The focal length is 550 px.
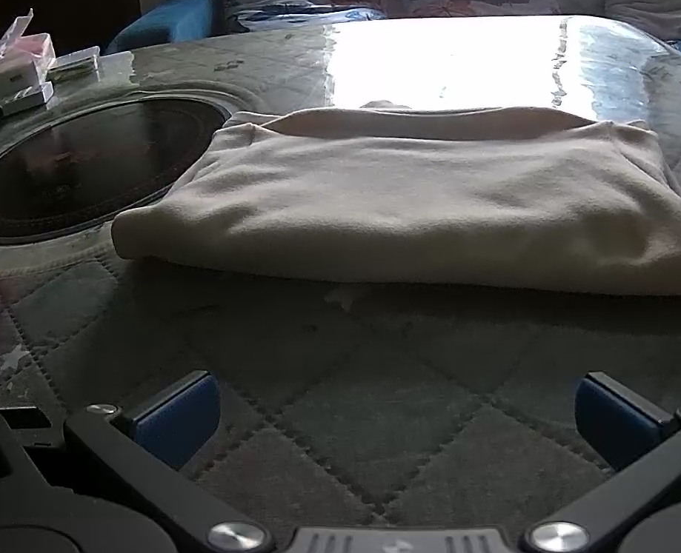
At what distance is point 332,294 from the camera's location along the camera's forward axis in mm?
234

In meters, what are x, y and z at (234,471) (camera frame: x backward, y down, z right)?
(-0.169, 0.064, -0.035)

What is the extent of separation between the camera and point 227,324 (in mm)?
225

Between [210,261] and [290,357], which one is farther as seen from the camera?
[210,261]

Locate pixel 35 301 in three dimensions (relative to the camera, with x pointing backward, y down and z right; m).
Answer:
(-0.248, 0.015, -0.155)

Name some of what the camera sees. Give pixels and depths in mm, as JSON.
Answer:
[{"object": "cloth", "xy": [427, 205], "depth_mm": 238}]

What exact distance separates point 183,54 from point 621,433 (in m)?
0.638

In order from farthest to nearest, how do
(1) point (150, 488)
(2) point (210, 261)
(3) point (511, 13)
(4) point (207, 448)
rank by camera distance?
(3) point (511, 13), (2) point (210, 261), (4) point (207, 448), (1) point (150, 488)

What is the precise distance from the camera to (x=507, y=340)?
0.201 metres

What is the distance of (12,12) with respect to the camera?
2.157 metres

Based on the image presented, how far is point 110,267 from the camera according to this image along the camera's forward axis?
0.267 metres

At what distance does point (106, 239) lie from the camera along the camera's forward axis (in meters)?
0.288

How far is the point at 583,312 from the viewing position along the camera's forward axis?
0.681 feet

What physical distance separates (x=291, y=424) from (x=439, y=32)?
53.5cm

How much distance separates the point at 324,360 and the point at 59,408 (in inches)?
4.28

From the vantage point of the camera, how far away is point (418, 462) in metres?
0.166

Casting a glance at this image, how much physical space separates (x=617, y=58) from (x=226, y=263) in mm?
472

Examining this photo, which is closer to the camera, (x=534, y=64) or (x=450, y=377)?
(x=450, y=377)
